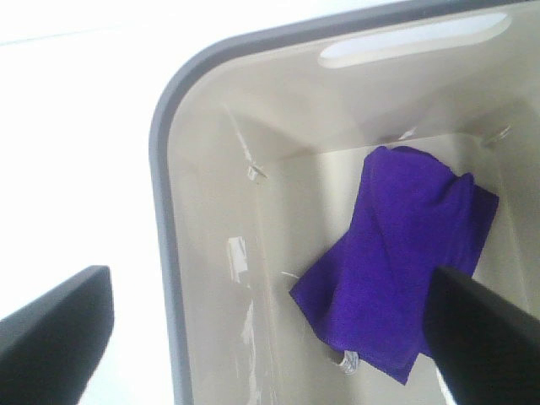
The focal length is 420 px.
Measured from the camera, the purple folded towel @ [396, 254] is 327mm away.
In the photo, the purple folded towel @ [396, 254] is found to the right of the gripper.
